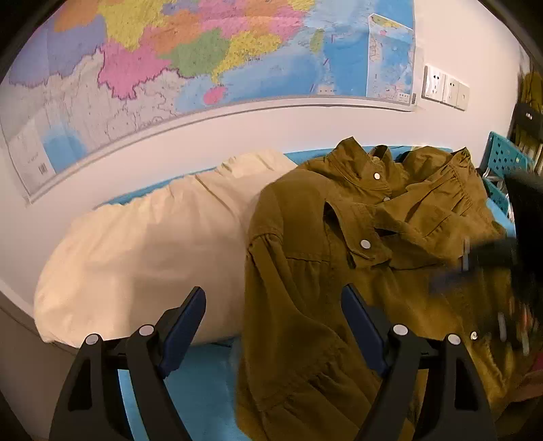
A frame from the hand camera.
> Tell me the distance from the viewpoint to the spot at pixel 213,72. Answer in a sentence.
From where the picture was taken, the spot at pixel 213,72 is about 24.1 centimeters away.
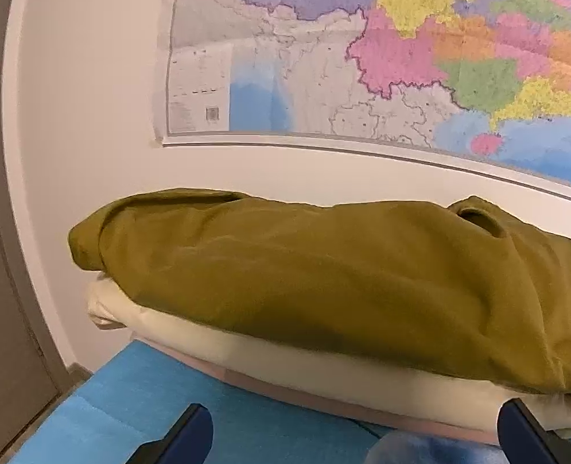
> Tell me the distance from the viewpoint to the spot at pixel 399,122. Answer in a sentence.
From where the picture was taken, the spot at pixel 399,122 is about 42.1 centimeters away.
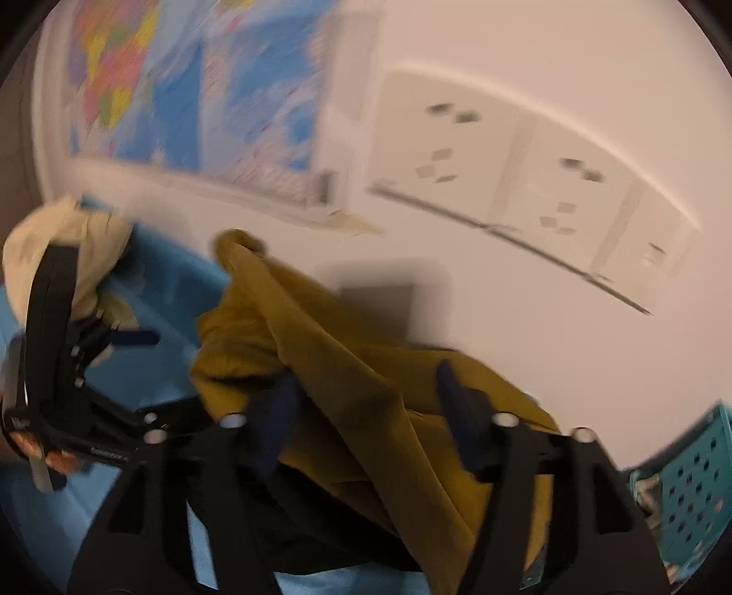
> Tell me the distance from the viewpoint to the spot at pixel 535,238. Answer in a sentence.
From where the picture was taken, the spot at pixel 535,238 is about 15.4 centimeters away.
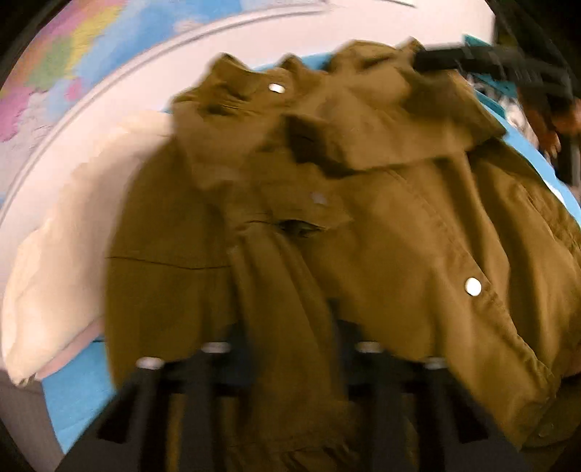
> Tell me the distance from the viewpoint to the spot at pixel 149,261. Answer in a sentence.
From where the picture was taken, the spot at pixel 149,261 is about 11.6 centimeters away.
